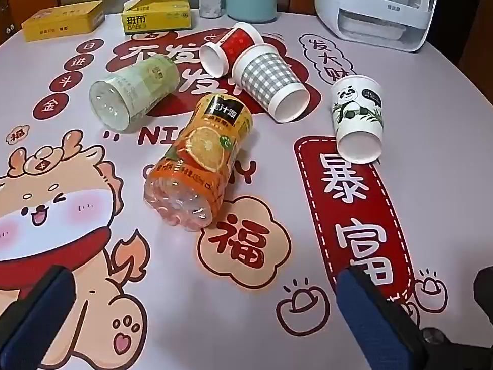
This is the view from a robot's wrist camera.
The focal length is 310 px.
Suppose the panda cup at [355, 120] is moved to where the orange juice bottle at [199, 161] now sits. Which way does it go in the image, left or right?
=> Left.
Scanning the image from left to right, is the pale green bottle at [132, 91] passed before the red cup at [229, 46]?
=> Yes.
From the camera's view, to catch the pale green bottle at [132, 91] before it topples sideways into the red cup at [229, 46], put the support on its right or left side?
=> Right.
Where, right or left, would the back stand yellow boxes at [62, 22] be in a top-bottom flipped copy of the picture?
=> Left.
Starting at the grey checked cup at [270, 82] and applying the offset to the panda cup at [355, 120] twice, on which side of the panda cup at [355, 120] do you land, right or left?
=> Right.
